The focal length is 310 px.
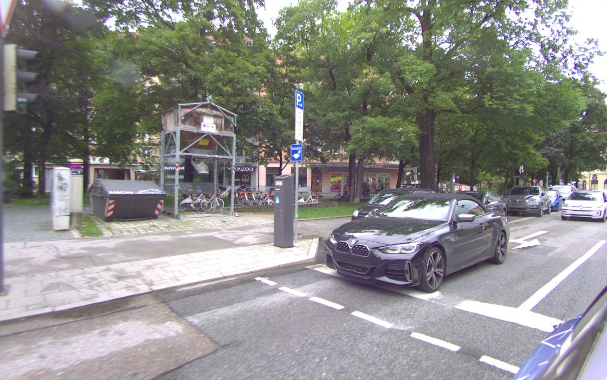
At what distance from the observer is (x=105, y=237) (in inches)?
307

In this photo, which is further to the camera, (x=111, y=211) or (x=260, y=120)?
(x=260, y=120)

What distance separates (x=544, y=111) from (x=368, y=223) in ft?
68.2

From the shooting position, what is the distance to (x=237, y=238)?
8236 mm

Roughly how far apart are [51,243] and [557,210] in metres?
26.8

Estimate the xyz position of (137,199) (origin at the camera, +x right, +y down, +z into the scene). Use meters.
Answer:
(-5.35, 0.40, 10.33)

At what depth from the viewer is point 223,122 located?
12879 millimetres

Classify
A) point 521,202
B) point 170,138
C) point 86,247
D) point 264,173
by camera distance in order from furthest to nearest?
point 264,173 > point 521,202 > point 170,138 > point 86,247

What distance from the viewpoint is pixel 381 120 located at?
15.8 meters

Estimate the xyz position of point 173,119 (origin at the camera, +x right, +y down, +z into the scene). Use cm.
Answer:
(-489, -248, 1215)

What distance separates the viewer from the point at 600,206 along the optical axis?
14767mm

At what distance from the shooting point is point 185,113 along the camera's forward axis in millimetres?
11782

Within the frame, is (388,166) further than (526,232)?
Yes

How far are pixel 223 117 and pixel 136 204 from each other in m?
4.69

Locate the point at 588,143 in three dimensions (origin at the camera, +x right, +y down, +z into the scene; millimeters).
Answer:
(39899, -5696, 43361)

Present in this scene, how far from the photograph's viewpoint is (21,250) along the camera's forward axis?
6.23m

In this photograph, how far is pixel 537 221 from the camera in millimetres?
14420

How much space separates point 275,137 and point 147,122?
6004 mm

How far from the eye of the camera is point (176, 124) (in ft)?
39.3

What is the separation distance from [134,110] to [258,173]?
26255 mm

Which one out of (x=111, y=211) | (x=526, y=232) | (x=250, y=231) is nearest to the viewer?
(x=250, y=231)

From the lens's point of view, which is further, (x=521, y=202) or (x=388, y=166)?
(x=388, y=166)

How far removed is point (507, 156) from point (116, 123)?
30.7 m
